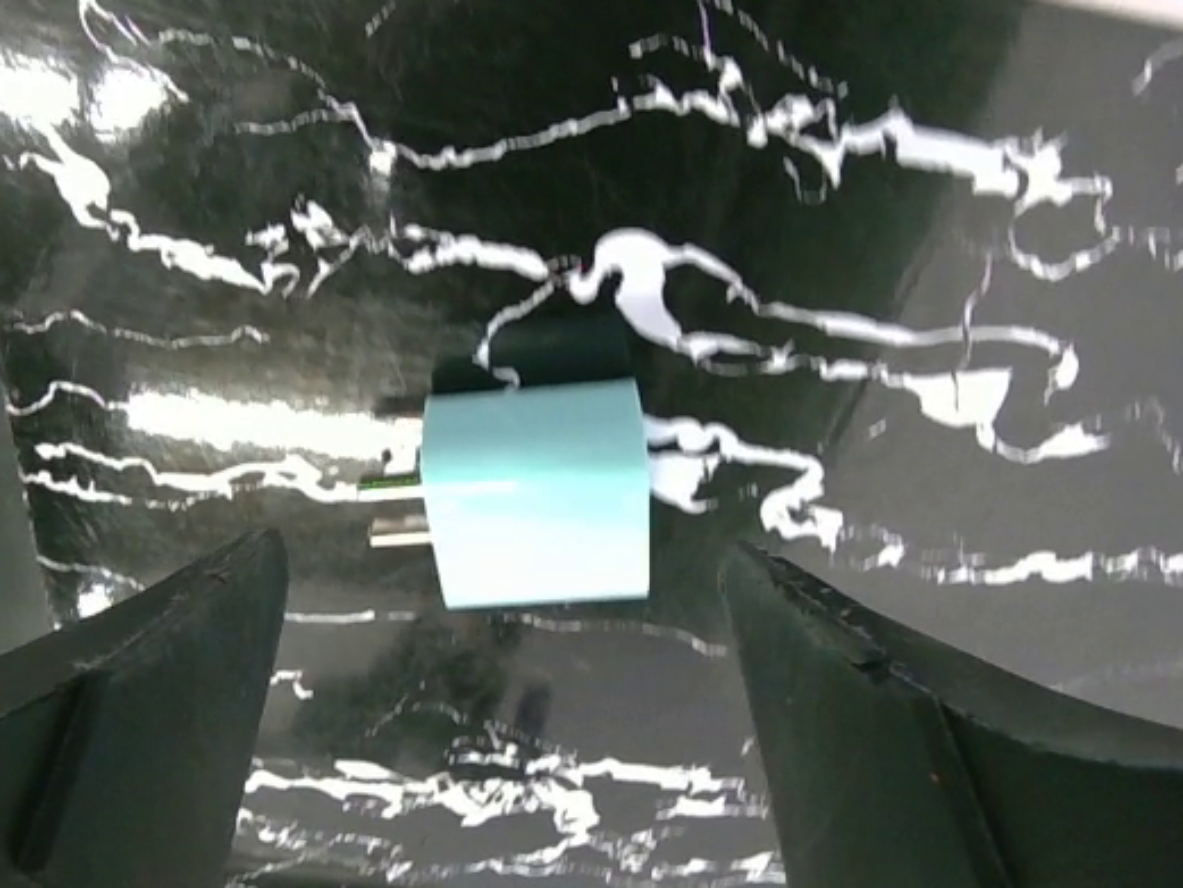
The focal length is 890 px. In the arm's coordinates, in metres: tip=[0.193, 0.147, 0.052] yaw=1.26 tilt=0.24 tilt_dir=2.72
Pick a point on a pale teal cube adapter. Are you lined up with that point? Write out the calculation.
Pale teal cube adapter: at (537, 496)
Spot straight below the gripper: (503, 493)
Offset right in the image ≈ 0.007 m
Offset up in the image ≈ -0.001 m
Image right, in the arm's axes = (cos(yaw), sin(yaw)) = (cos(1.26), sin(1.26)) = (0.306, 0.952)
Image up, in the arm's axes = (-sin(yaw), cos(yaw)) = (-0.952, 0.306)
Move = offset right × image right + offset up × image up = 0.007 × (0.306, 0.952) + (-0.001) × (-0.952, 0.306) = (0.003, 0.006) m
New position = tip + move = (0.193, 0.147) + (0.003, 0.006) = (0.196, 0.153) m
Length of the move = √(0.003² + 0.006²) = 0.007 m
Lined up (within 0.02 m)? 0.007 < 0.02, so yes
